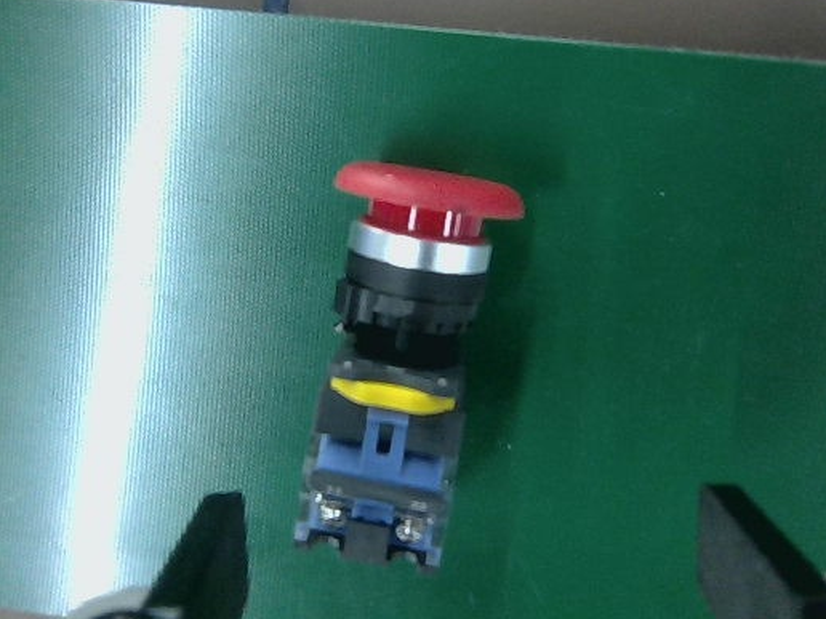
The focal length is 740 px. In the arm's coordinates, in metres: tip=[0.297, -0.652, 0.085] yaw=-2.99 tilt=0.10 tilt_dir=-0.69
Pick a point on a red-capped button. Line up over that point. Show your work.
Red-capped button: at (425, 195)
Spot straight below the gripper: (467, 485)
Gap right in the picture ≈ -0.008 m
Gap up in the picture ≈ 0.067 m
Picture right, in the arm's axes = (cos(yaw), sin(yaw)) = (cos(-2.99), sin(-2.99)) = (-0.989, -0.151)
Picture up, in the arm's axes = (-sin(yaw), cos(yaw)) = (0.151, -0.989)
Move = gap right × picture right + gap up × picture up = -0.008 × (-0.989, -0.151) + 0.067 × (0.151, -0.989) = (0.018, -0.065) m
New position = tip + move = (0.297, -0.652) + (0.018, -0.065) = (0.315, -0.717) m
Length of the move = √(0.018² + (-0.065)²) = 0.067 m
Already lined up (within 0.02 m)? 0.067 ≥ 0.02, so no
